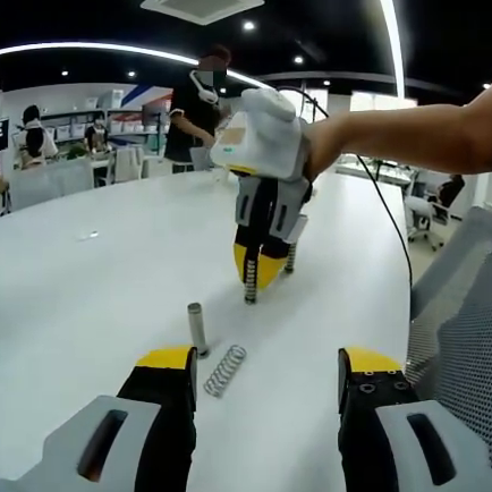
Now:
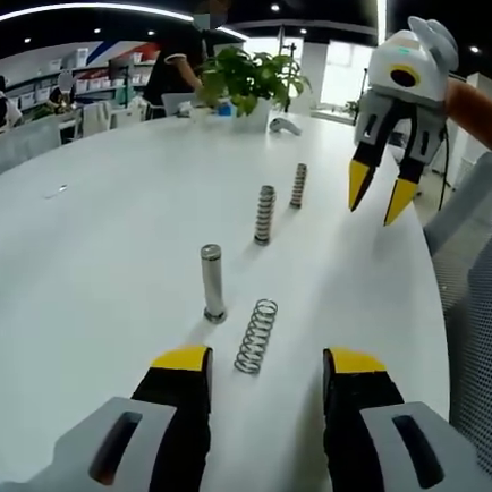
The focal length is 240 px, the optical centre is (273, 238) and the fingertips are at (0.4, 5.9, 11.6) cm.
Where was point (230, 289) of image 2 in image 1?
[214, 336]
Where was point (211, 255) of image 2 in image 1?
[194, 310]
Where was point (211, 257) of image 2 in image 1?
[194, 312]
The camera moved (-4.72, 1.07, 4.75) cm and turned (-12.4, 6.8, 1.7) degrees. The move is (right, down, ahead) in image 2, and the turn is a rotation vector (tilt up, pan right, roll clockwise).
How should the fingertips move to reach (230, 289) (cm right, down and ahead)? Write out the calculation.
Match in image 1: (214, 336)
Lens distortion: too large to triangulate
Depth ≈ 18.2 cm
Right of the camera = (x − centre x) × depth ÷ focal length = (230 − 273) × 18.2 ÷ 240 = -3.3 cm
Down from the camera = (y − centre y) × depth ÷ focal length = (289 − 238) × 18.2 ÷ 240 = 3.9 cm
Offset = (right, down, depth) − fingertips = (-3.3, 3.9, 18.2) − (0.4, 5.9, 11.6) = (-3.7, -2.0, 6.6) cm
Between the fingers? no
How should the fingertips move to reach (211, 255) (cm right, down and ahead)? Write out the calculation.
Match in image 1: (194, 310)
Lens distortion: too large to triangulate
Depth ≈ 12.5 cm
Right of the camera = (x − centre x) × depth ÷ focal length = (211 − 273) × 12.5 ÷ 240 = -3.2 cm
Down from the camera = (y − centre y) × depth ÷ focal length = (255 − 238) × 12.5 ÷ 240 = 0.9 cm
Offset = (right, down, depth) − fingertips = (-3.2, 0.9, 12.5) − (0.4, 5.9, 11.6) = (-3.6, -5.0, 0.9) cm
Between the fingers? no
